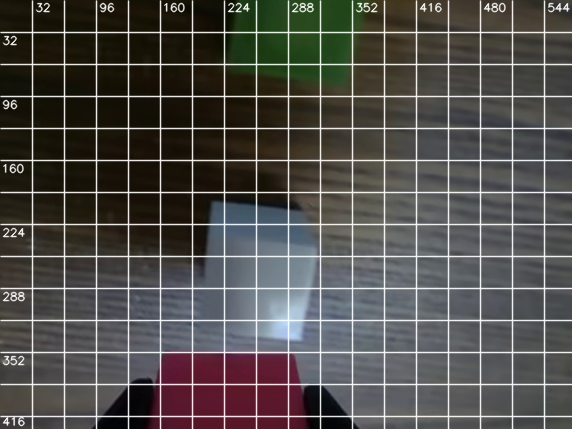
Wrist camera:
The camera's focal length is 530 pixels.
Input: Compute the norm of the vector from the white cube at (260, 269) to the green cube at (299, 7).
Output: About 5.7 cm apart.
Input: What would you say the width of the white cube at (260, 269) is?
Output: Something like 2.6 cm.
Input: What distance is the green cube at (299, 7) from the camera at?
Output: It's about 10.5 cm away.
